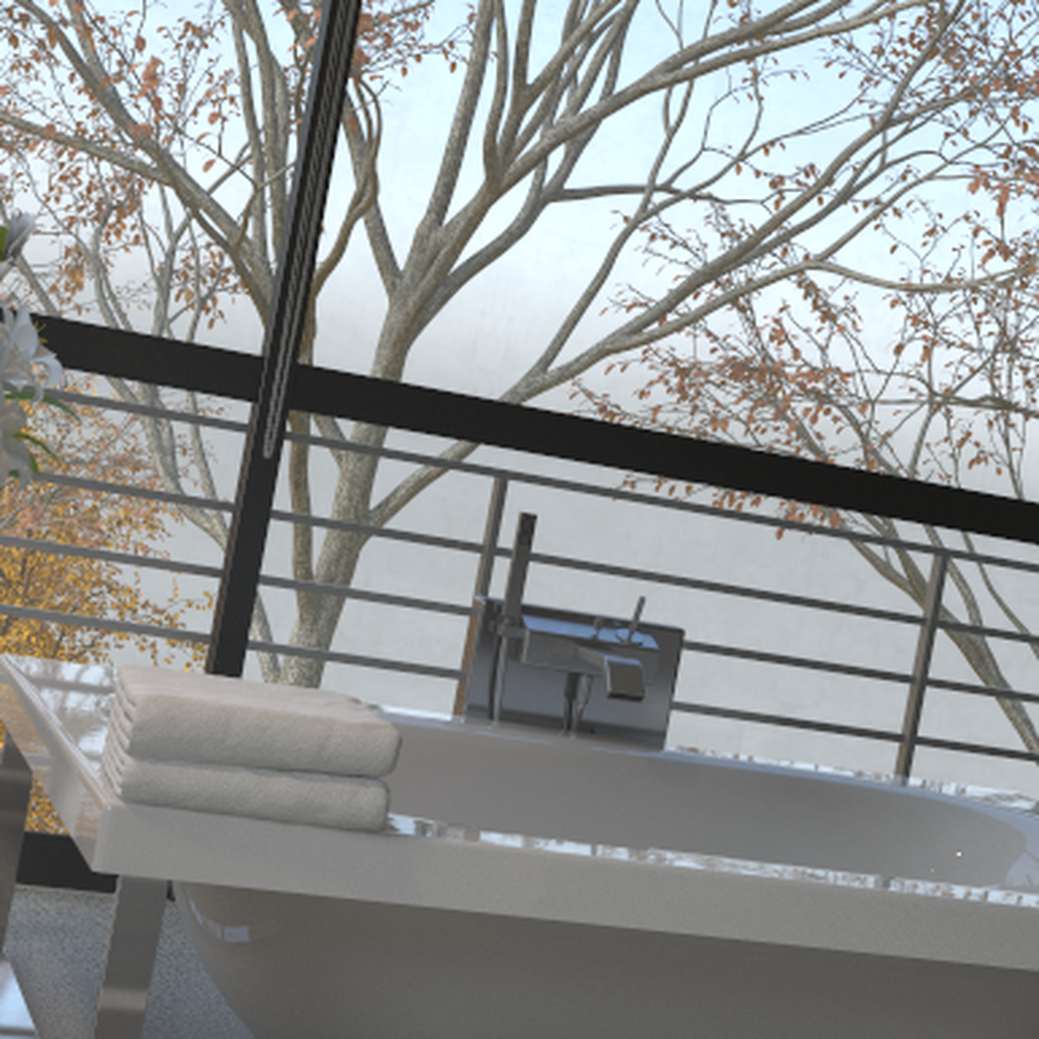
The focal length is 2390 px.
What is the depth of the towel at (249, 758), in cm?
292.9
